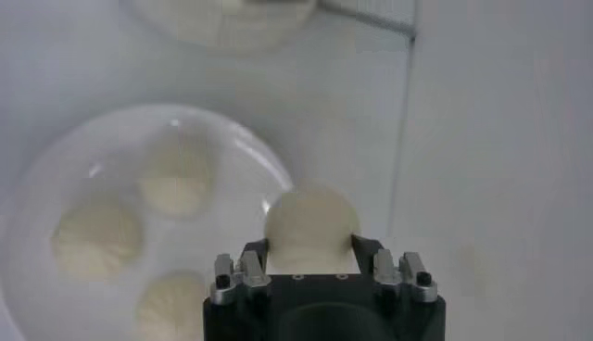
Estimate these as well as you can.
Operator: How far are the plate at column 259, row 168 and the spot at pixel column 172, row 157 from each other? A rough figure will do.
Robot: Close to 10cm.
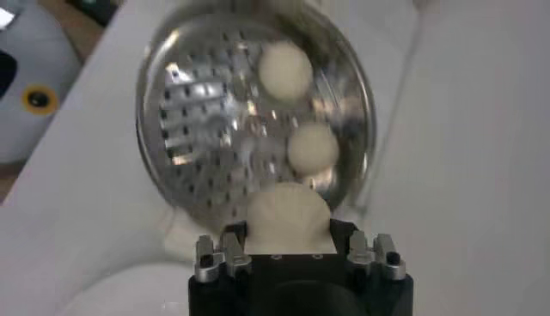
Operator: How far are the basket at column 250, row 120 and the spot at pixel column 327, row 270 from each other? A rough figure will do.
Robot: Close to 27cm.
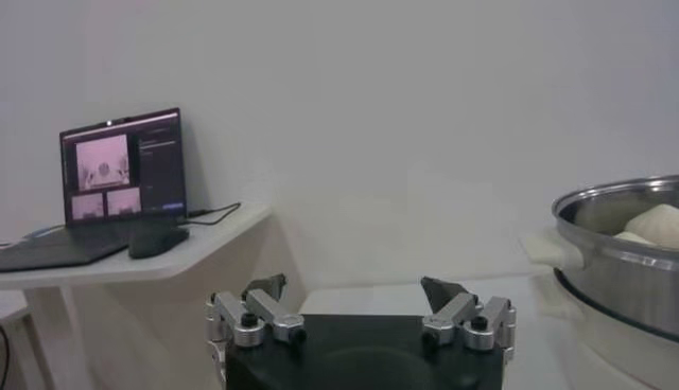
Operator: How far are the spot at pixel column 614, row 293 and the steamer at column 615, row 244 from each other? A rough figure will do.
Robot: Close to 5cm.
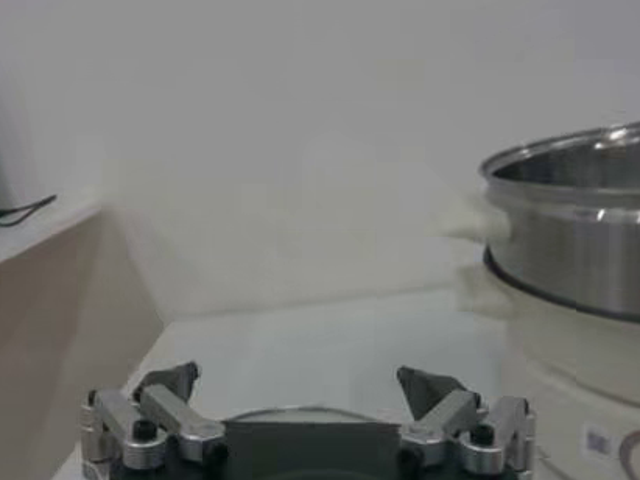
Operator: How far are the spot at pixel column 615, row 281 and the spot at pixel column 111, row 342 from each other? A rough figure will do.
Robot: Close to 75cm.
